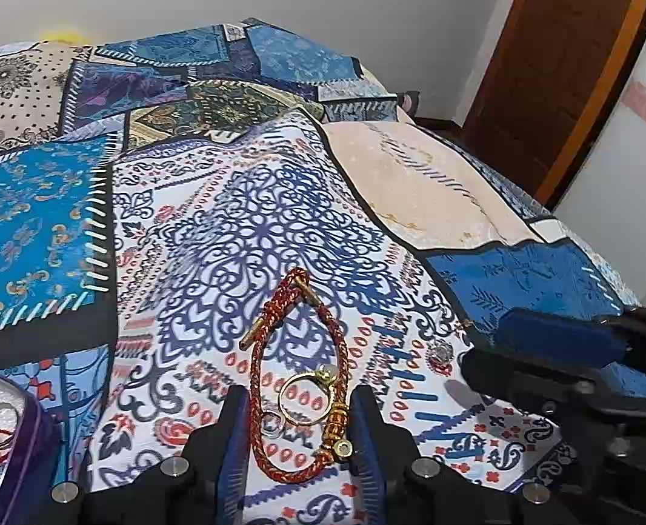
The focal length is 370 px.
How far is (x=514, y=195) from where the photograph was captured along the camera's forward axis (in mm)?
338

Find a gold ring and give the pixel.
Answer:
(304,389)

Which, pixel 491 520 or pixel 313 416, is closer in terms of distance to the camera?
pixel 491 520

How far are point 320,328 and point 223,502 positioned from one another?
0.085 meters

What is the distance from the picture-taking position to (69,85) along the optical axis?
41.9 cm

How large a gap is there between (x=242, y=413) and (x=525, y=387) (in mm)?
91

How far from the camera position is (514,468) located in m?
0.103

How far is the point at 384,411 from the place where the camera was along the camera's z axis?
0.412 ft

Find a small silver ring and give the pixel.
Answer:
(272, 425)

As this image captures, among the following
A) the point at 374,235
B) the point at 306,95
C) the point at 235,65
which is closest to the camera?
the point at 374,235

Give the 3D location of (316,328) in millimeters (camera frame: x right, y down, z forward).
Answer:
(-3, 26, 145)

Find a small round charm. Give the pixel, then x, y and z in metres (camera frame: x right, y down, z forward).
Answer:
(440,353), at (0.051, 0.038, 0.152)

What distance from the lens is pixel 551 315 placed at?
5.58 inches

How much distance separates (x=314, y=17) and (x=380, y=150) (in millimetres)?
1367

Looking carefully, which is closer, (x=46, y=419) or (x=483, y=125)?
(x=46, y=419)

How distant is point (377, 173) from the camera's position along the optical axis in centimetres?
28.4

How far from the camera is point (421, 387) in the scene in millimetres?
137

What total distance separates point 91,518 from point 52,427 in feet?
0.300

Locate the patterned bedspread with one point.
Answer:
[240, 228]

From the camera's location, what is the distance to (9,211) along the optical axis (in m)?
0.196

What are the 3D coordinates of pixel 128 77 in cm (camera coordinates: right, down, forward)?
(-30.2, -30.5, 48.5)

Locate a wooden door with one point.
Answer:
(574, 34)
